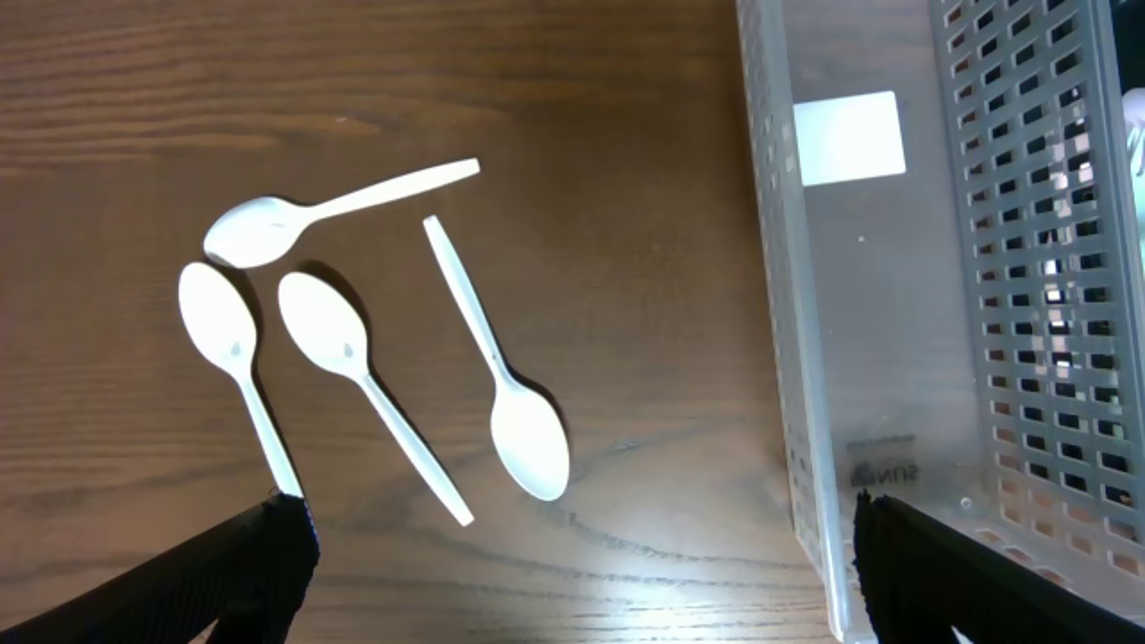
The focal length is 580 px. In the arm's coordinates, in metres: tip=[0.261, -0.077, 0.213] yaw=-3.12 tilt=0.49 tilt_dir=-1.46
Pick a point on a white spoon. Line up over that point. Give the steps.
White spoon: pixel (217, 313)
Where the gripper would land: (593, 398)
Offset right in the image ≈ -0.213 m
Offset up in the image ≈ 0.045 m
Image right, in the arm's axes = (cos(yaw), sin(yaw)) = (cos(-3.12), sin(-3.12)) = (-1.000, -0.022)
Image up, in the arm's axes = (-sin(yaw), cos(yaw)) = (0.022, -1.000)
Move = offset right · image right + offset up · image up = -0.213 · (-1.000, -0.022) + 0.045 · (0.022, -1.000) = (0.214, -0.040) m
New position = tip + move = (0.261, -0.077) + (0.214, -0.040) = (0.475, -0.117) m
Length of the move = √(0.214² + (-0.040)²) = 0.218 m
Lined up before the move (within 0.02 m)? 0.218 ≥ 0.02, so no
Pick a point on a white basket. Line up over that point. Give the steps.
White basket: pixel (956, 288)
Where the gripper would land: (593, 398)
Offset right in the image ≈ 0.193 m
Offset up in the image ≈ 0.061 m
Image right, in the arm's axes = (cos(yaw), sin(yaw)) = (cos(-3.12), sin(-3.12)) = (-1.000, -0.022)
Image up, in the arm's axes = (-sin(yaw), cos(yaw)) = (0.022, -1.000)
Move = offset right · image right + offset up · image up = 0.193 · (-1.000, -0.022) + 0.061 · (0.022, -1.000) = (-0.192, -0.065) m
New position = tip + move = (0.261, -0.077) + (-0.192, -0.065) = (0.069, -0.142) m
Length of the move = √((-0.192)² + (-0.065)²) = 0.203 m
Lined up before the move (within 0.02 m)? 0.203 ≥ 0.02, so no
